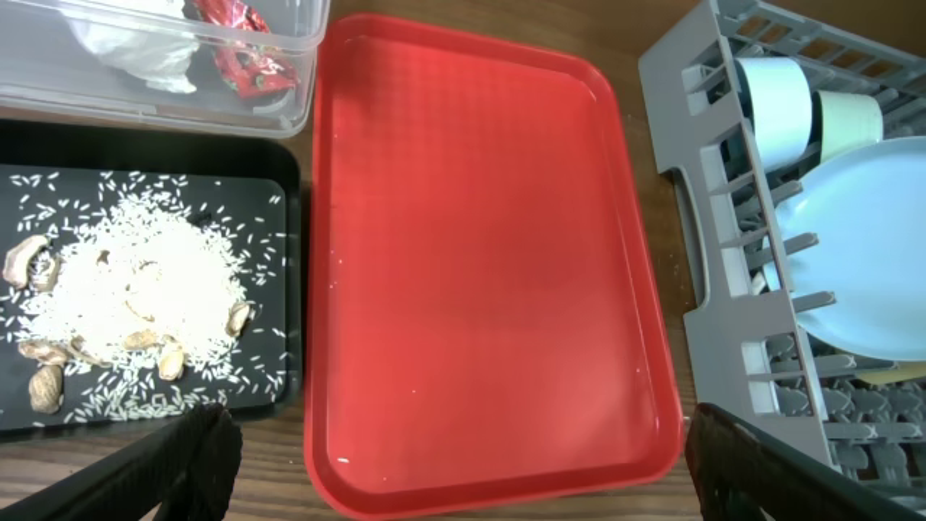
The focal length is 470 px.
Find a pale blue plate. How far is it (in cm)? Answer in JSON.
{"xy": [860, 204], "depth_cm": 41.9}
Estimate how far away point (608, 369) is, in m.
0.396
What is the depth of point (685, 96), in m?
0.467
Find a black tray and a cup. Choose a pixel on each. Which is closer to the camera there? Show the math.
Black tray: pixel (75, 151), depth ~ 30.2 cm
Cup: pixel (773, 81), depth ~ 40.0 cm
Compare the depths: 30.2 < 40.0
Closer: black tray
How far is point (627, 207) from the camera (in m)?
0.451
